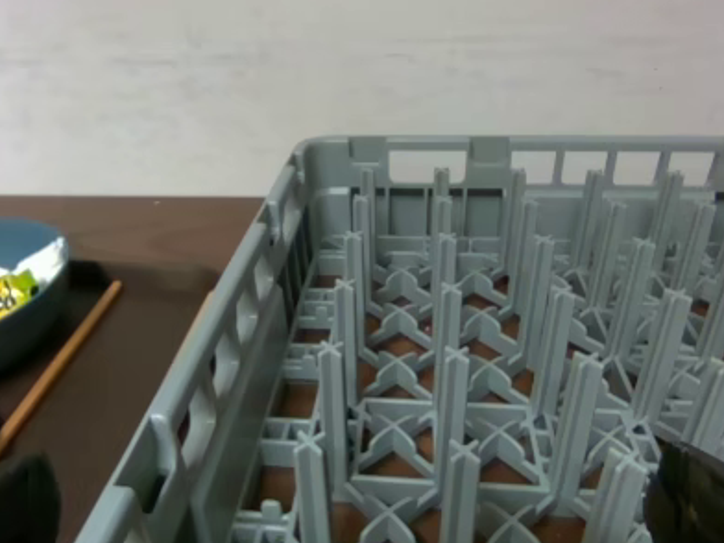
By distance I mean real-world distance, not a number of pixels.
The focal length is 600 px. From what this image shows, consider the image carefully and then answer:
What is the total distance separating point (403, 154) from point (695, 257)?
0.739 ft

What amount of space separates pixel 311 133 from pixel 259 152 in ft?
0.187

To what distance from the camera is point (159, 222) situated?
0.576 metres

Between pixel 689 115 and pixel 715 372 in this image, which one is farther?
pixel 689 115

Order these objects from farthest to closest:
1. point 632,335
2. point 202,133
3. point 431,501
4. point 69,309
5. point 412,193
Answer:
point 202,133 > point 412,193 > point 69,309 > point 632,335 > point 431,501

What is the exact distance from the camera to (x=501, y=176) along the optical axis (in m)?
0.481

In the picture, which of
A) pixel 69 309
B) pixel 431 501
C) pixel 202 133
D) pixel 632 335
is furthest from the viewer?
pixel 202 133

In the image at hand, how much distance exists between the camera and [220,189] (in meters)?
0.624

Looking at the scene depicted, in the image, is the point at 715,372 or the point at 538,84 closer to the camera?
the point at 715,372

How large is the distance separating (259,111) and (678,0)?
38.1 centimetres

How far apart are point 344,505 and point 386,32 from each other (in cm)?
41.4

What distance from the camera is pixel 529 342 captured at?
14.68 inches

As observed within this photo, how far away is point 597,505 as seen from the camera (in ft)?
0.703

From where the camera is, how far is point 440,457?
290 millimetres

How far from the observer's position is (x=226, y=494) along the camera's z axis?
26.4cm

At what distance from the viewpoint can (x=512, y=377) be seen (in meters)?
0.369

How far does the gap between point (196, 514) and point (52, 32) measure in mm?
514

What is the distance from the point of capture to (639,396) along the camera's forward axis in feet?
1.063

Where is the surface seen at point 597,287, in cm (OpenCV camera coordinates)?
(16.0, 1.1, 41.3)

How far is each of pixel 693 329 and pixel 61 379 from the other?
406 mm

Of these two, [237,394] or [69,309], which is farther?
[69,309]

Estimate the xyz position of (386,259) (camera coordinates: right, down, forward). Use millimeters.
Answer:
(20, -9, 483)

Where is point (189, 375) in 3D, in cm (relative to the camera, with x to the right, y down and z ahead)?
(-6.7, 4.1, 23.1)
